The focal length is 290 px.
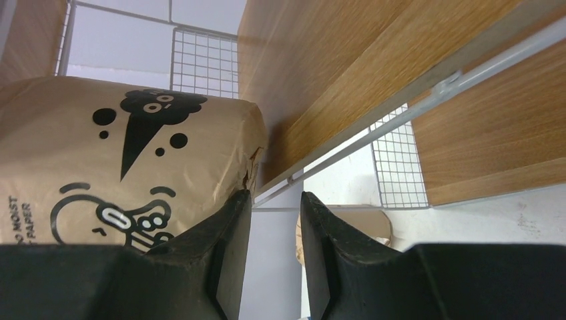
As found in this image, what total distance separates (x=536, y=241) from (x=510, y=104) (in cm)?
12.9

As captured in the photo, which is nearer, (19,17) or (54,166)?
(54,166)

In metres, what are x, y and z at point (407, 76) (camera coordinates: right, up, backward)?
(0.036, 0.024, -0.082)

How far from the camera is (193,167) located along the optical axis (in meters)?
0.138

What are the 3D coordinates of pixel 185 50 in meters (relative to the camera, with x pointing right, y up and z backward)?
(-0.099, 0.113, -0.299)

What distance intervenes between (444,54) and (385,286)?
5.8 centimetres

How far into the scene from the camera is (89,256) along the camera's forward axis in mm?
33

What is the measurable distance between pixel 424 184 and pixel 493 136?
0.334 feet

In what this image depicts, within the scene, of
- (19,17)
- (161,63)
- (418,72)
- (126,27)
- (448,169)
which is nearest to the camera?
(418,72)

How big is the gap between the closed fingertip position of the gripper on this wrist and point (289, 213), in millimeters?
616

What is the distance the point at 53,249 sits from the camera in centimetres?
3.3

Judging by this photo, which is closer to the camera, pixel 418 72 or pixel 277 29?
pixel 418 72

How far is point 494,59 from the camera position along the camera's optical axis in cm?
6.8

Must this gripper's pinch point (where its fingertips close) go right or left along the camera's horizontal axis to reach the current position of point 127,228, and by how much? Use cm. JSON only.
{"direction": "left", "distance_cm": 6.7}

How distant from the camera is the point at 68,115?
0.478 ft

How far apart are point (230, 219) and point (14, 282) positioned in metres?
0.070

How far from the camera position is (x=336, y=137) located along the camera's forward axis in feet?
0.392

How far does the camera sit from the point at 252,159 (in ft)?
0.489

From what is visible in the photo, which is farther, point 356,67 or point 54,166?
point 54,166

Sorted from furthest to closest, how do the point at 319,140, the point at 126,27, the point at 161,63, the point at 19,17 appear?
the point at 161,63
the point at 126,27
the point at 19,17
the point at 319,140

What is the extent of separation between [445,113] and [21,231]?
386 mm

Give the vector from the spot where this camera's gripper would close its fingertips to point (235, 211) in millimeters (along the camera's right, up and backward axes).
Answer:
(-14, -1, 39)

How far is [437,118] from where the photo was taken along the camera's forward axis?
0.350m

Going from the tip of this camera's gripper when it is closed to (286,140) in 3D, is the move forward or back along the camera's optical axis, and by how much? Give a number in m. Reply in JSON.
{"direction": "forward", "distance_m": 0.019}

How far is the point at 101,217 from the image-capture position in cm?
13.1

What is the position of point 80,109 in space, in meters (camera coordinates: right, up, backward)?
(-0.104, 0.026, -0.148)

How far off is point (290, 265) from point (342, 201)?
11.33 inches
